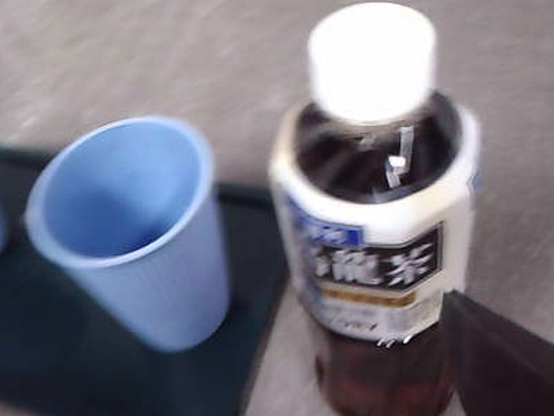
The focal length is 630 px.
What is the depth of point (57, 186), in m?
0.299
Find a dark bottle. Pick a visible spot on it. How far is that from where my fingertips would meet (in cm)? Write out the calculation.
Where the fingertips would meet: pixel (214, 313), depth ≈ 12.3 cm
Dark bottle: pixel (378, 236), depth ≈ 18.0 cm
Forward = object depth − fingertip depth = 18.0 − 12.3 = 5.7 cm
Right of the fingertips ≈ 4.7 cm
Down from the fingertips ≈ -0.9 cm
Total distance = √(forward² + right² + down²) = √(5.7² + 4.7² + (-0.9)²) = 7.4 cm
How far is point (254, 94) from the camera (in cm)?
45.2
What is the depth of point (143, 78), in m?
0.489
